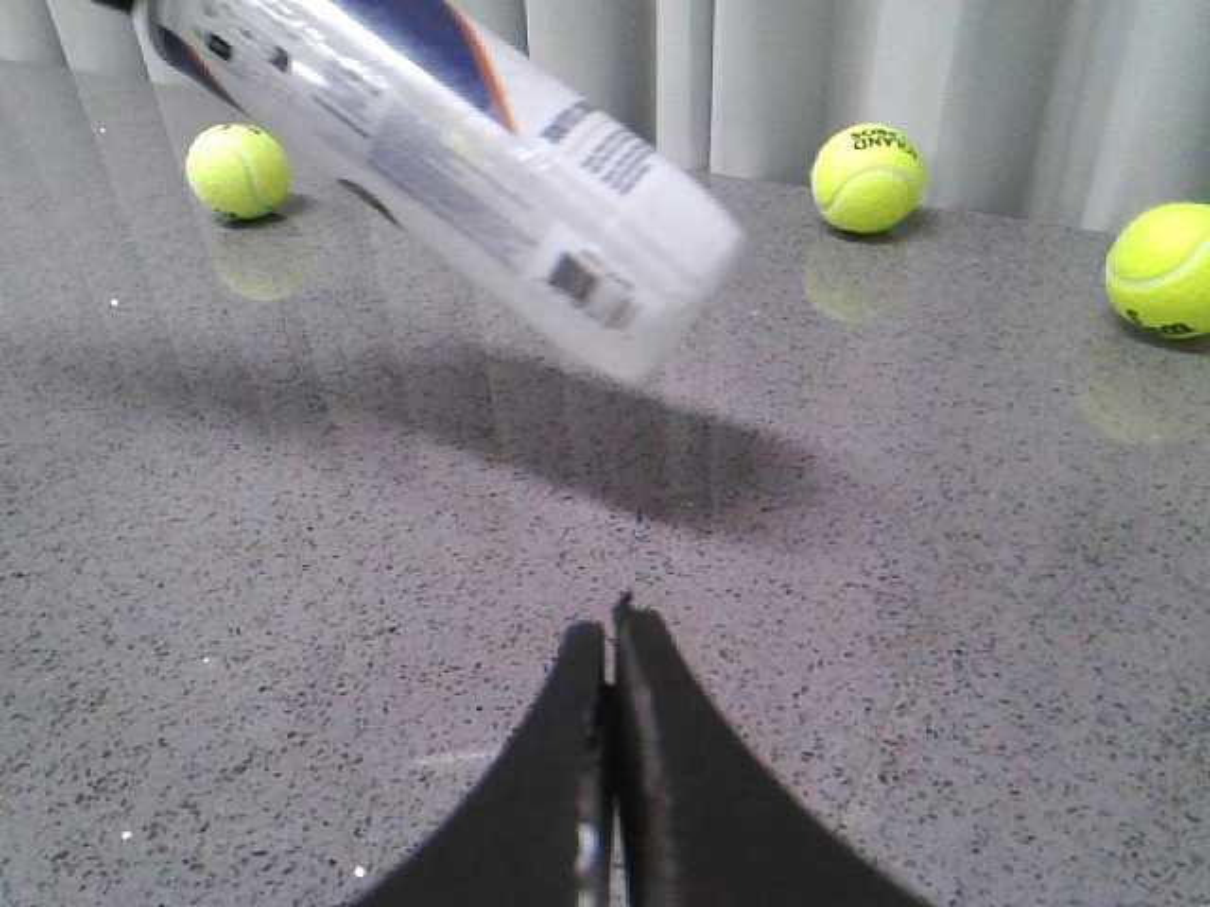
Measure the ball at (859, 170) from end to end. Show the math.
Real size ≈ 6.8 cm
Opposite edges: (829, 140), (905, 216)
Size in pixels = √((905 - 829)² + (216 - 140)²) = 107 px
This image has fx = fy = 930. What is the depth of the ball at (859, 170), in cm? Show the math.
Distance from the camera = focal length · real size / size in pixels = 930 · 6.8 / 107 = 59.1 cm
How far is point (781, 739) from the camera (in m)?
0.29
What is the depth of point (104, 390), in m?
0.48
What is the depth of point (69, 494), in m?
0.41
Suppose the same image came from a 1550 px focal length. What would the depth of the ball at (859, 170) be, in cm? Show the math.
Distance from the camera = focal length · real size / size in pixels = 1550 · 6.8 / 107 = 98.5 cm
